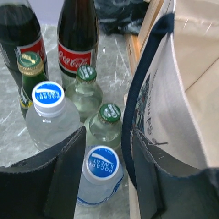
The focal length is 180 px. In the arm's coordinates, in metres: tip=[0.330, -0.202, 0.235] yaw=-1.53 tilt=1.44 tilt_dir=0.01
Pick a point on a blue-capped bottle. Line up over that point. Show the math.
Blue-capped bottle: pixel (102, 167)
Spot straight below the gripper: (84, 181)
Gap right in the picture: about -0.002 m
Gap up in the picture: about -0.025 m (measured parallel to the ground, though from here the point appears above the landing spot)
Picture right, in the arm's axes = (cos(yaw), sin(yaw)) = (cos(-1.53), sin(-1.53)) = (0.041, -0.999)
Picture up, in the arm's axes = (-sin(yaw), cos(yaw)) = (0.999, 0.041)
Move = gap right * picture right + gap up * picture up = -0.002 * (0.041, -0.999) + (-0.025) * (0.999, 0.041) = (-0.025, 0.001) m
New position = tip + move = (0.330, -0.202) + (-0.025, 0.001) = (0.305, -0.201) m
Length of the move = sqrt((-0.025)^2 + 0.001^2) = 0.025 m
Already lined up (within 0.02 m)? 0.025 >= 0.02, so no
